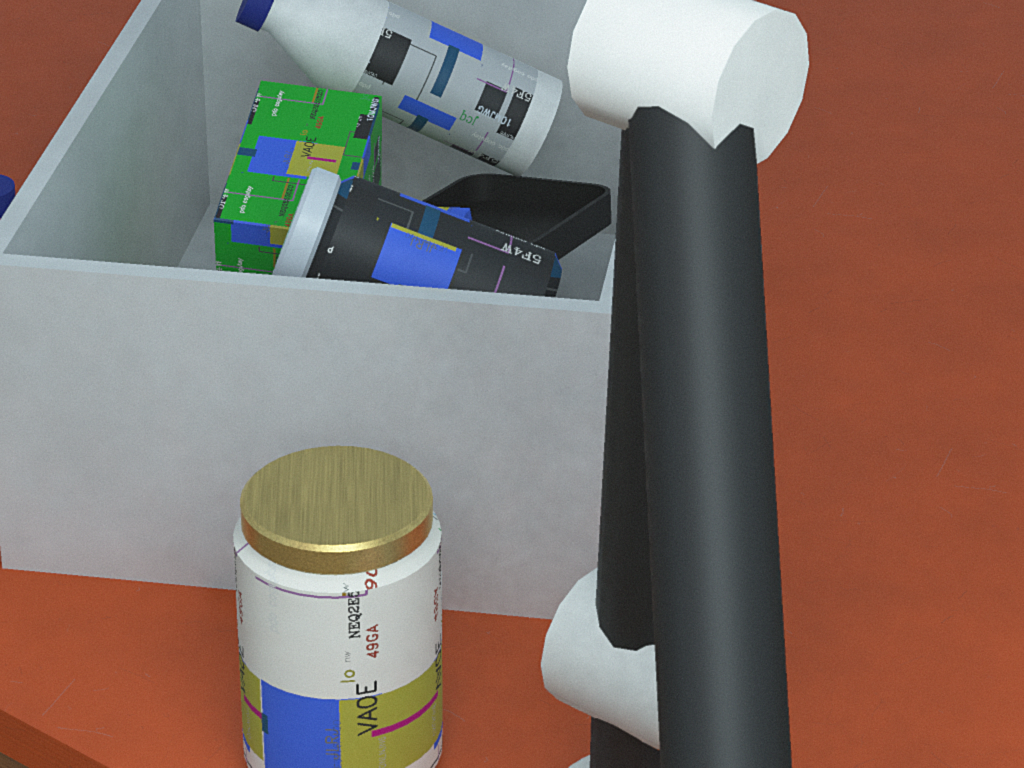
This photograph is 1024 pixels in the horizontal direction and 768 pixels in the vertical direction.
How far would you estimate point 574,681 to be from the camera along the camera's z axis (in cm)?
121.0

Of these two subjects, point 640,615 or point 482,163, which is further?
point 482,163

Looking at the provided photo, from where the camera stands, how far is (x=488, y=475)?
1.392 metres

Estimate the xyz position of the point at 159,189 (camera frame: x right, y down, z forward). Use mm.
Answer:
(-197, -108, 1665)

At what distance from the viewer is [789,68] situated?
108.7cm

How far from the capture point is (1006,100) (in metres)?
1.929

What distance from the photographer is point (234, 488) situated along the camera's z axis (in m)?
1.417

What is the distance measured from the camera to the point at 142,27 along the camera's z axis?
63.11 inches

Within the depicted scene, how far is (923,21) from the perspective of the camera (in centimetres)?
203.6

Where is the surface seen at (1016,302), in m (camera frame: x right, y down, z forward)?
(0.287, -0.046, 1.699)

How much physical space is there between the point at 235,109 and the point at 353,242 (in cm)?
37.0

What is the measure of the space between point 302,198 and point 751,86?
1.277 feet

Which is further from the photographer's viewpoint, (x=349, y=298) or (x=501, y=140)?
(x=501, y=140)

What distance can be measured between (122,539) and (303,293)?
0.564ft

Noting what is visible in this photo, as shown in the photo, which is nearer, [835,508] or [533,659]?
[533,659]

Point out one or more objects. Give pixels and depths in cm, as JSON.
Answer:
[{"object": "jar", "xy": [339, 612], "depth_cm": 124.3}]

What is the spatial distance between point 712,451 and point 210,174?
0.791 m

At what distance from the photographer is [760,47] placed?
106.6 centimetres
